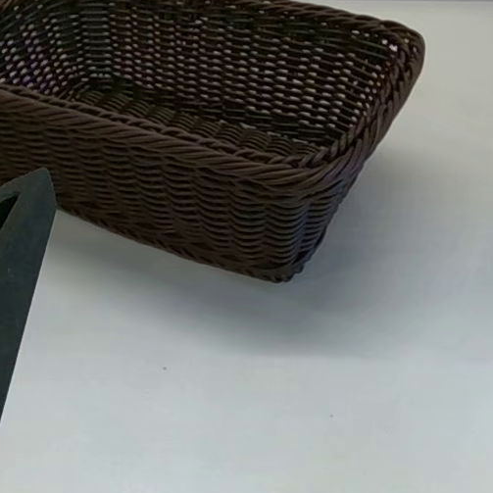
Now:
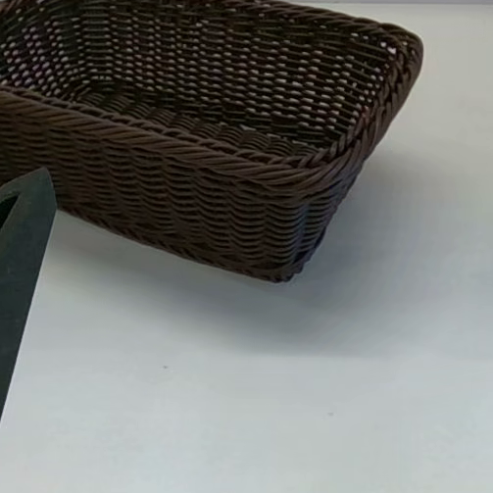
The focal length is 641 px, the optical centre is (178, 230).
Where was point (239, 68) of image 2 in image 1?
[239, 65]
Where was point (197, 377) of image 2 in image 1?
[196, 378]
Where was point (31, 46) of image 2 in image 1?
[30, 44]
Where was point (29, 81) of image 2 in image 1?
[27, 79]
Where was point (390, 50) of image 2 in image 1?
[391, 48]
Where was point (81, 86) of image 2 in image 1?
[80, 84]
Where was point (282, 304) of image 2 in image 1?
[283, 304]
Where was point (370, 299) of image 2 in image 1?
[371, 299]
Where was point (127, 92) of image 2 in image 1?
[126, 90]
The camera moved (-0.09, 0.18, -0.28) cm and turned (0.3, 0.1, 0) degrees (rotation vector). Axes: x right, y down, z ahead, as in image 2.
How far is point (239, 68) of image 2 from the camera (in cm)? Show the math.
In image 1: (239, 65)
Lens distortion: small
Without the rotation = (239, 65) rotated by (-0.3, -0.1, 0) degrees = (238, 69)
Disparity in x = 238 - 239 = -1 px, too small to triangulate
Depth ≈ 47.5 cm
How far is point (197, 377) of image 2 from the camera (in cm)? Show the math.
In image 1: (196, 378)
Lens distortion: small
Without the rotation = (196, 378) rotated by (-0.3, -0.1, 0) degrees = (195, 382)
Disparity in y = 382 - 377 = 5 px, too small to triangulate
Depth ≈ 31.1 cm
